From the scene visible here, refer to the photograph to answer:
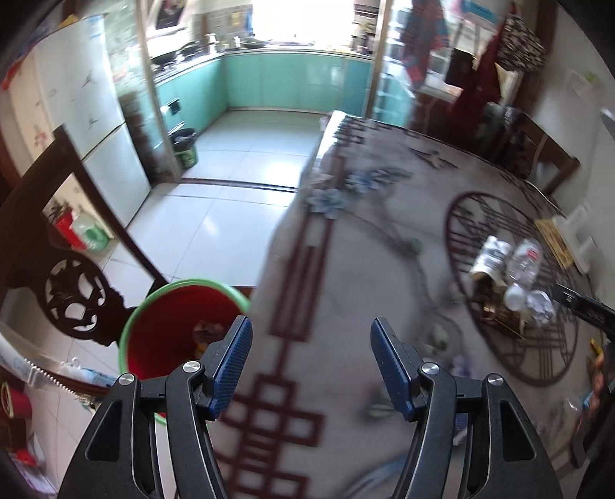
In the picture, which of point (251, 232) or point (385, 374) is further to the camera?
point (251, 232)

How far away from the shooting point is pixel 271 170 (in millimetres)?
1588

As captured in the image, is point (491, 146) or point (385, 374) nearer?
point (385, 374)

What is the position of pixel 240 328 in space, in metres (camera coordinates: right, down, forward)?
(-0.032, 0.033, 0.108)

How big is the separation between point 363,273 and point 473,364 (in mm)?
190

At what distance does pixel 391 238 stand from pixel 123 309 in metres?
0.565

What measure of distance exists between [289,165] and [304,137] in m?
0.482

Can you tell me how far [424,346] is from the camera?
9.30 inches

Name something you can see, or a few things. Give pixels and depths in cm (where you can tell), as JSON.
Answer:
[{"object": "clear plastic bottle", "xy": [524, 261]}, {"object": "dark carved wooden chair", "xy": [73, 291]}, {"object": "paper cup", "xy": [490, 259], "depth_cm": 26.5}]

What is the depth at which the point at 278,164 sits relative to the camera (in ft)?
5.363

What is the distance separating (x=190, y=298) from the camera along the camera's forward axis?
1.227 ft

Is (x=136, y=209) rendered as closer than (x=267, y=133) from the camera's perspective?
Yes

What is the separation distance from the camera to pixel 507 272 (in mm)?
256

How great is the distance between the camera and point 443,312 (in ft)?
0.853

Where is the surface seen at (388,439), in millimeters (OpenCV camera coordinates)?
(82, 182, 179)

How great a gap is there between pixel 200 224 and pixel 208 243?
0.166 meters

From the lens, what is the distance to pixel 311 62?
1.712m

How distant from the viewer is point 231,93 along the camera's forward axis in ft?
6.829
